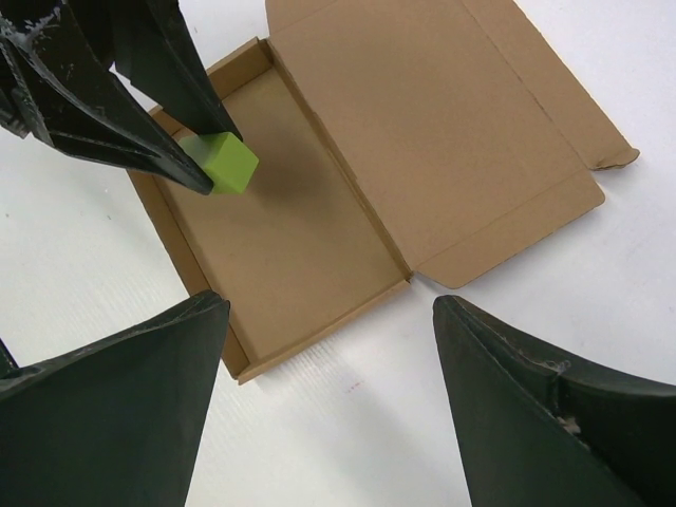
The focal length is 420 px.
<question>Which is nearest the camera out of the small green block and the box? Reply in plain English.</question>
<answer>Between the small green block and the box, the one more in the foreground is the small green block.</answer>
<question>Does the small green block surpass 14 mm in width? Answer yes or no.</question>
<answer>Yes</answer>
